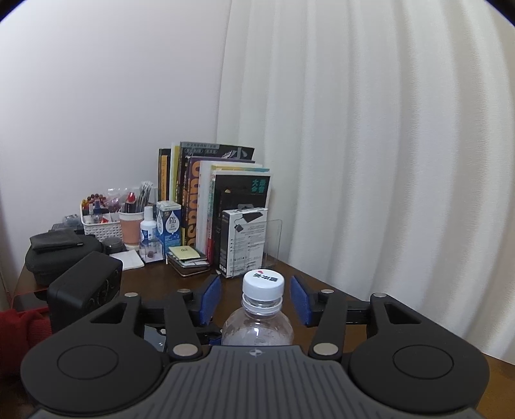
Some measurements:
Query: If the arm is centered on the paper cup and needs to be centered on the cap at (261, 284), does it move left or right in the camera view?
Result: right
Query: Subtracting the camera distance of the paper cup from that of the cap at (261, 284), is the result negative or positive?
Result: negative
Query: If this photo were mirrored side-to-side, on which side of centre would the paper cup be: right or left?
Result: right
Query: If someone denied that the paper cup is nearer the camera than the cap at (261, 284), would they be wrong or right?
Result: right
